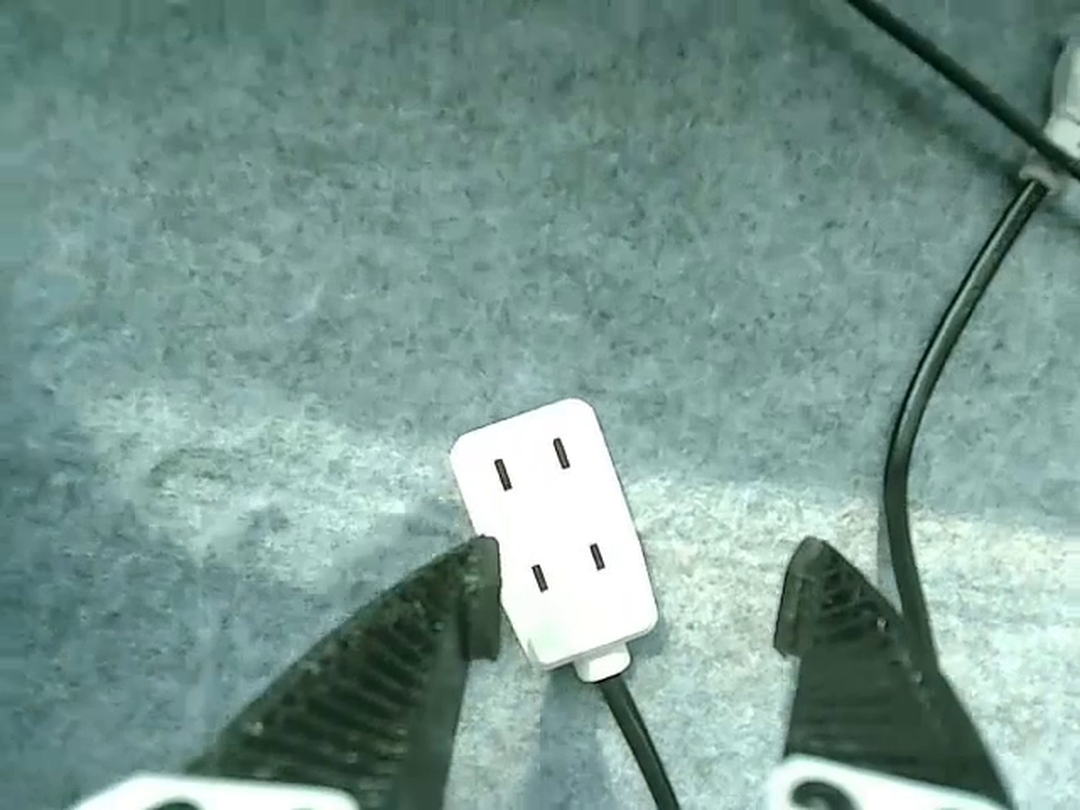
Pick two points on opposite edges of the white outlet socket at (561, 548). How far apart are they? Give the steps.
True size ≈ 5.8 cm
Edge pixels: (515, 415), (606, 676)
Size in pixels = √((606 − 515)² + (676 − 415)²) = 276 px
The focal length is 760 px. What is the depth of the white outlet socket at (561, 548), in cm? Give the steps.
Distance = focal length × true size ÷ size in pixels = 760 × 5.8 ÷ 276 = 16.0 cm
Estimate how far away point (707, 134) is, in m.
0.17
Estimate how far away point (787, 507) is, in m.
0.17
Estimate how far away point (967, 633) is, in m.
0.17
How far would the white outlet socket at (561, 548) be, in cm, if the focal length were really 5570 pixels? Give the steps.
Distance = focal length × true size ÷ size in pixels = 5570 × 5.8 ÷ 276 = 117.1 cm
